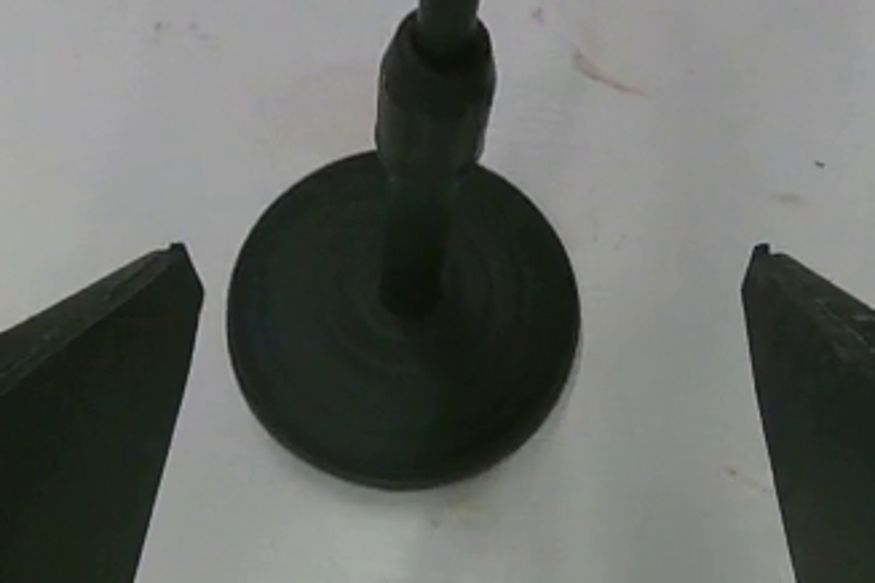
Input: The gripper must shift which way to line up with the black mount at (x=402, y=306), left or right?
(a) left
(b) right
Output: a
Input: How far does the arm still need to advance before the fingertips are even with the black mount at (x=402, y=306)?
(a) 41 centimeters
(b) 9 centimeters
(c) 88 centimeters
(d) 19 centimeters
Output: b
